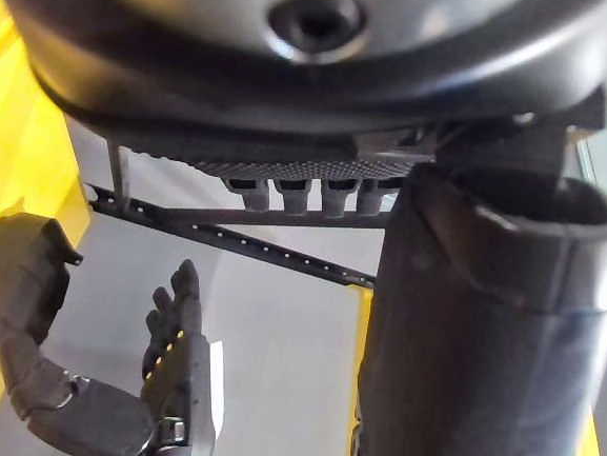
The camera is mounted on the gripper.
Input: Pixel column 447, row 4: less than 0.02m from camera? Write 1 for yes and 0 for no.
Output: 0
Input: Is the camera more than 0.088m away from pixel column 422, row 252? Write 1 for yes and 0 for no.
Output: 0
Input: Under 0.1m from the camera, pixel column 382, row 294? Write 1 for yes and 0 for no.
Output: 1
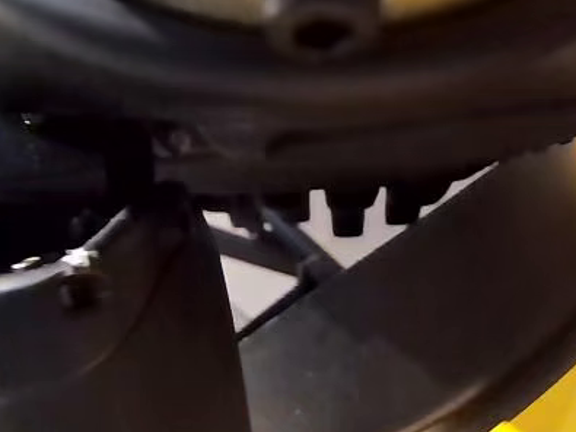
Input: Pixel column 344, row 237: less than 0.058m from camera? Write 1 for yes and 0 for no.
Output: 0
Input: Is the camera more than 0.2m away from pixel column 543, row 238? Write 1 for yes and 0 for no.
Output: 0
Input: Under 0.2m from the camera, pixel column 366, row 349? Write 1 for yes and 0 for no.
Output: 1
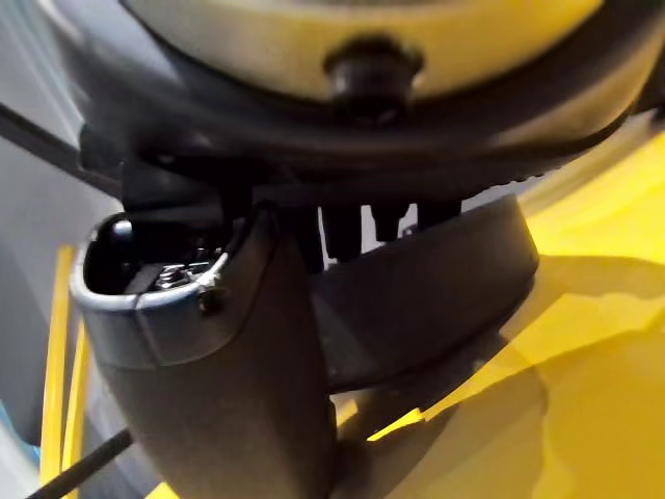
Input: Pixel column 610, row 274: less than 0.047m from camera? Write 1 for yes and 0 for no.
Output: 0
Input: Is the camera more than 0.1m away from pixel column 570, row 473? Write 1 for yes and 0 for no.
Output: 0
Input: Under 0.04m from the camera, pixel column 527, row 464? Write 1 for yes and 0 for no.
Output: 0
